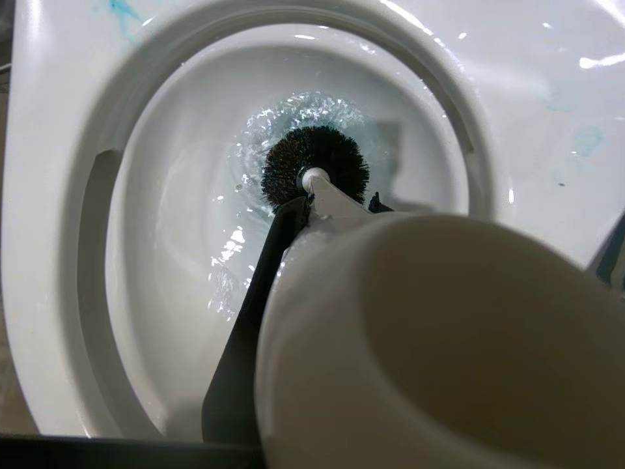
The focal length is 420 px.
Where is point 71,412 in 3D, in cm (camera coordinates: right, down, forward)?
(-17.5, 12.8, 29.1)

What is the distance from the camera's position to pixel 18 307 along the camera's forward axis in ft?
0.91

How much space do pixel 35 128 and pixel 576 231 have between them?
1.081 ft

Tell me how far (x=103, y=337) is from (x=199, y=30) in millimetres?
246

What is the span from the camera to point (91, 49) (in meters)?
0.24

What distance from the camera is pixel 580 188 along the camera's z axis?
0.771 feet

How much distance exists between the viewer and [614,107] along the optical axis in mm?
223

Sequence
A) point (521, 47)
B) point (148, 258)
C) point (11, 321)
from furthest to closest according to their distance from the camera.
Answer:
point (148, 258) → point (11, 321) → point (521, 47)

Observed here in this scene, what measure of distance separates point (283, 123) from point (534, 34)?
222mm

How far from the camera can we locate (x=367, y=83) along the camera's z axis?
0.32m

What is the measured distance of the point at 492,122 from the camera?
235 mm

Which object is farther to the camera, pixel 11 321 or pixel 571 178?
pixel 11 321

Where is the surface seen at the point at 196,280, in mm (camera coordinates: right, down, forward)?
(-114, 45, 403)

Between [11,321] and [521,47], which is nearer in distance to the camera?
[521,47]

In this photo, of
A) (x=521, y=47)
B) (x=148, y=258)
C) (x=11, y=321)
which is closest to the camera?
(x=521, y=47)

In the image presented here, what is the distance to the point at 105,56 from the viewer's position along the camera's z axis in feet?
0.79

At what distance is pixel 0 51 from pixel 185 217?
9.08 inches

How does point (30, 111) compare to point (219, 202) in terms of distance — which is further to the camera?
point (219, 202)

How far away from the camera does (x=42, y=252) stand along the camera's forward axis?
0.27 meters

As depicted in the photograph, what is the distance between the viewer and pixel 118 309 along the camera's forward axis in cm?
34.4

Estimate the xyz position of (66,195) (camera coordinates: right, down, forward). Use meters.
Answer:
(-0.162, -0.025, 0.266)

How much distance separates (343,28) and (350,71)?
0.135 ft

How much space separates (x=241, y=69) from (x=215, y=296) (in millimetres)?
214
